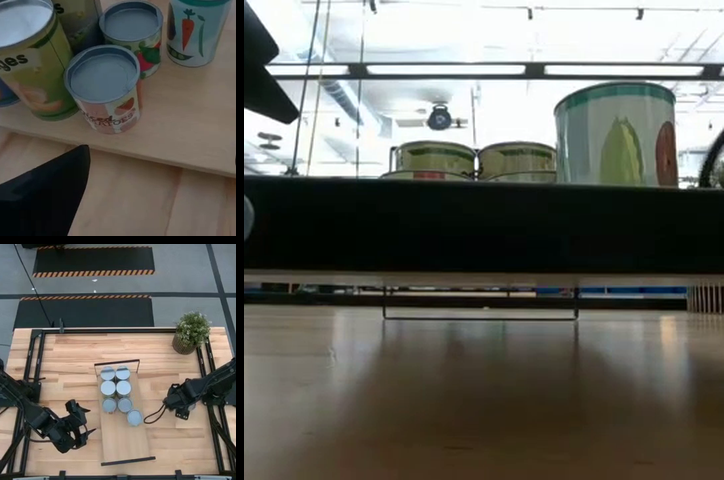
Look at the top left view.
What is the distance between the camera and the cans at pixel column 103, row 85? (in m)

0.182 m

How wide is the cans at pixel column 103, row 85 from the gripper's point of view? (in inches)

2.2 in

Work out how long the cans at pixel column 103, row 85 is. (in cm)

8.4 cm

